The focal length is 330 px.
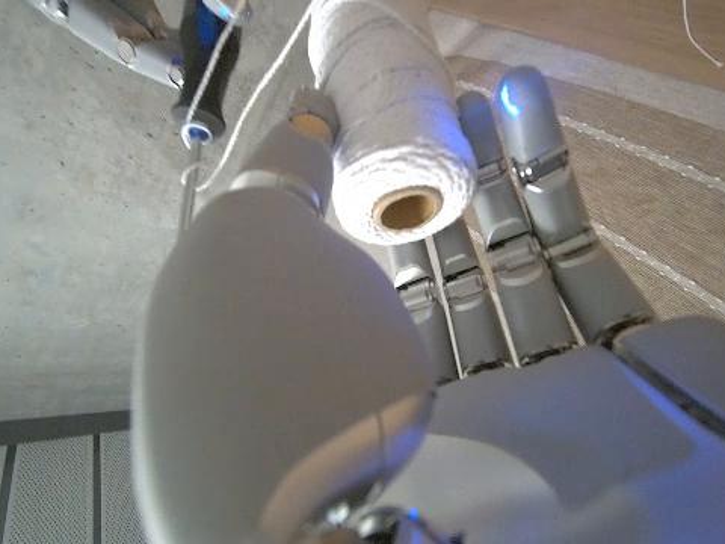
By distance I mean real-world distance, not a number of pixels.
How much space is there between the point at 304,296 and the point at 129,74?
3.151 ft

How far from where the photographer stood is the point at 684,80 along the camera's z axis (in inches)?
16.44

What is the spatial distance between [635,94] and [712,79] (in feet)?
0.27

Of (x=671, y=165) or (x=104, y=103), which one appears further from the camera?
(x=104, y=103)

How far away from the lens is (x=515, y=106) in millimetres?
106

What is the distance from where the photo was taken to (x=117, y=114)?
805mm

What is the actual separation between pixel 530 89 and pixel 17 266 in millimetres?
1159

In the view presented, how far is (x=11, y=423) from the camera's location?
1016mm

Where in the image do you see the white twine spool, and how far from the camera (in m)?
(391,129), 0.105 m

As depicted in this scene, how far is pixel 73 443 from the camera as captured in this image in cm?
105.0

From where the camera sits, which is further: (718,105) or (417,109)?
(718,105)

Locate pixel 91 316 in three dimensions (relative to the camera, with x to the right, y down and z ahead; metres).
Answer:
(-0.761, 0.119, 0.995)

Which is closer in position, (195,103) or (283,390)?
(283,390)

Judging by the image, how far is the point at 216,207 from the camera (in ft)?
0.22

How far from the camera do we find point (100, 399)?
1136 mm

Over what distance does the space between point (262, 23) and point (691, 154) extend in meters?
0.88

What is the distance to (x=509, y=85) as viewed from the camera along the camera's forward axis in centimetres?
10.8

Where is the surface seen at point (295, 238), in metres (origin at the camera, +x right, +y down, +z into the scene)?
(-0.012, -0.006, 0.064)
